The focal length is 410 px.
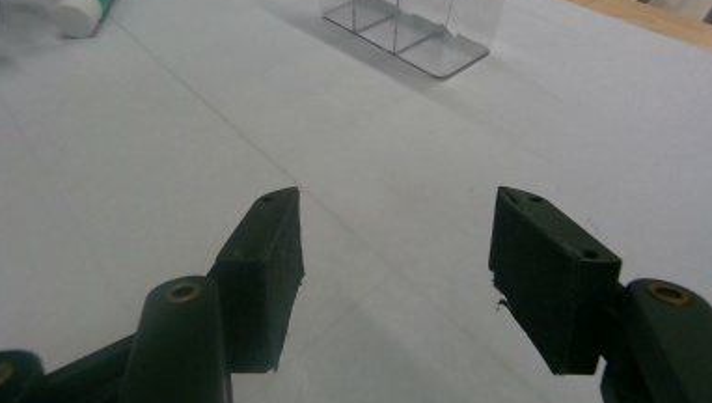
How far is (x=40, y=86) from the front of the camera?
271mm

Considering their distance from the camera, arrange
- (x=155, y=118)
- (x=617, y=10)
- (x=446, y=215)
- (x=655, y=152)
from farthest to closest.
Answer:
1. (x=617, y=10)
2. (x=155, y=118)
3. (x=655, y=152)
4. (x=446, y=215)

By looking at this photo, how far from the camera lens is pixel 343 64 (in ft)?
0.924

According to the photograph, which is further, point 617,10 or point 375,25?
point 617,10

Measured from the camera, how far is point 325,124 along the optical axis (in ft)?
0.788

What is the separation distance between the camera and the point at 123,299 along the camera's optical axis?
17.0 cm

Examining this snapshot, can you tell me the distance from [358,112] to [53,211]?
0.554ft

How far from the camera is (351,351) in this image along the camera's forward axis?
0.507 ft

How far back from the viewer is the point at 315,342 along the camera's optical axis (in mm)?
157

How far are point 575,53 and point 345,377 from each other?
273 mm

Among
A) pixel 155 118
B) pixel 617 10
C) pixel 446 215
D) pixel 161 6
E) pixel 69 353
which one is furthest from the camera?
pixel 617 10

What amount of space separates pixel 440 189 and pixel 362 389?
103 mm

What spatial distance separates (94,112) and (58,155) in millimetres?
39

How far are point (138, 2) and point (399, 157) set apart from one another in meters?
0.292

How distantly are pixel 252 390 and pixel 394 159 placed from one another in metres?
0.131

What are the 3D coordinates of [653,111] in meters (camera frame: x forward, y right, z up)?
(0.245, 0.183, 0.056)

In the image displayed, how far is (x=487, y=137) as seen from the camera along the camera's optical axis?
231 mm

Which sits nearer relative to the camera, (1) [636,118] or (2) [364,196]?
(2) [364,196]

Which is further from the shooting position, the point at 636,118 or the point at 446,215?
the point at 636,118

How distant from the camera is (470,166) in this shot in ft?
0.707

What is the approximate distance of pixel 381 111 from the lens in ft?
0.812

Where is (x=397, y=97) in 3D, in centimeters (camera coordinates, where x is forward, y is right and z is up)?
(25.5, 2.7, 6.6)

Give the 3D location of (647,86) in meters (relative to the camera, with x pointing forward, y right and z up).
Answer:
(0.261, 0.192, 0.076)
